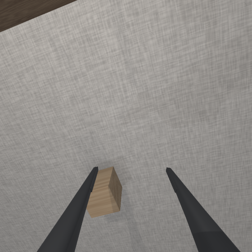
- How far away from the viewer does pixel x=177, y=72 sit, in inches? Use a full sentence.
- Pixel x=177, y=72 appears at a camera distance of 7.4 inches.
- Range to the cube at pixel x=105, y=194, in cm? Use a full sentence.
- The depth of the cube at pixel x=105, y=194 is 18.7 centimetres.
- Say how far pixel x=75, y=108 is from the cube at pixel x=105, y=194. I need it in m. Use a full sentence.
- Taking depth into account, pixel x=75, y=108 and the cube at pixel x=105, y=194 are 0.166 metres apart.
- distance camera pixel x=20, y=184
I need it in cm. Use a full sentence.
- The z-distance from the camera to pixel x=20, y=184 is 25.9 centimetres.
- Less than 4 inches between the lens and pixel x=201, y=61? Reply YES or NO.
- NO
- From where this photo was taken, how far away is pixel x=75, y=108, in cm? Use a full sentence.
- The distance between the lens and pixel x=75, y=108 is 21.0 centimetres.
